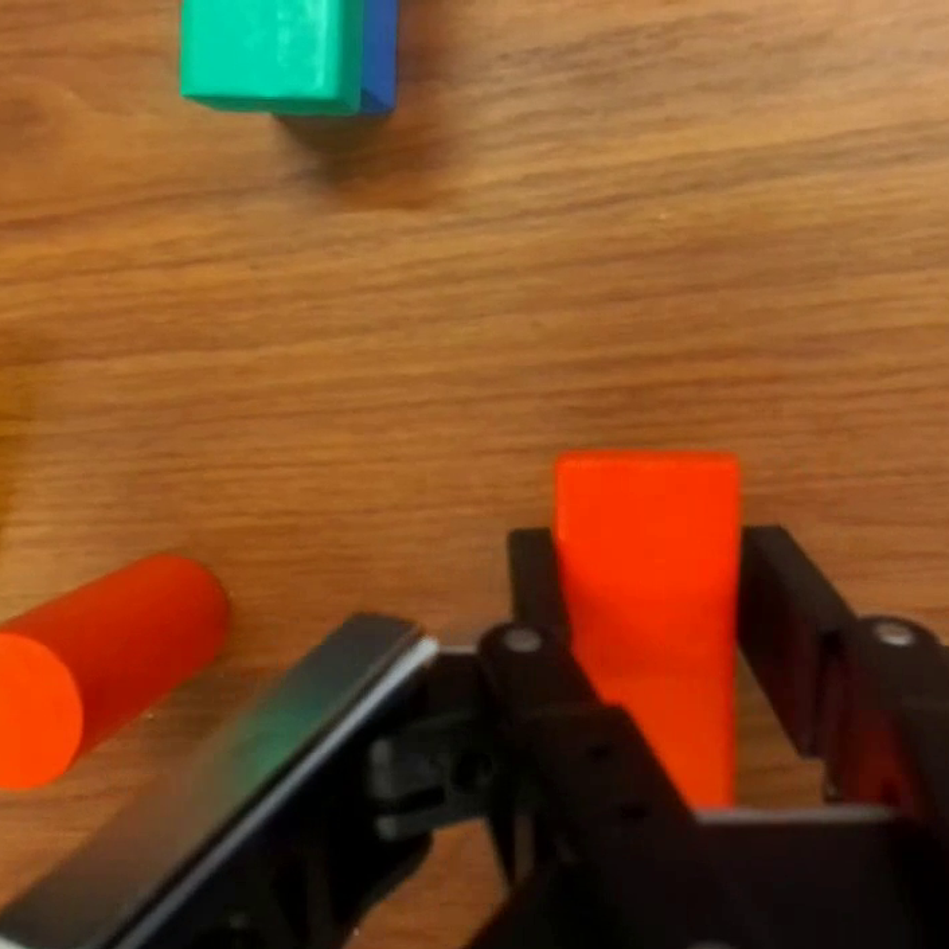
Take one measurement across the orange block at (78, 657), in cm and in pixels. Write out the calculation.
Real size: about 2.8 cm
Opposite edges: (52, 601), (113, 731)
Apparent size = sqrt((113 - 52)^2 + (731 - 601)^2) = 144 px
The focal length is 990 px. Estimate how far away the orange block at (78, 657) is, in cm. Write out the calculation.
Distance from the camera = focal length * real size / apparent size = 990 * 2.8 / 144 = 19.2 cm
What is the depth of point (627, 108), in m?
0.201
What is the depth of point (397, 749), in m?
0.103
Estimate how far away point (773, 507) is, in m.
0.208
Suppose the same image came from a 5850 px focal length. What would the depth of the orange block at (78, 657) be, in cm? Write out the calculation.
Distance from the camera = focal length * real size / apparent size = 5850 * 2.8 / 144 = 113.7 cm
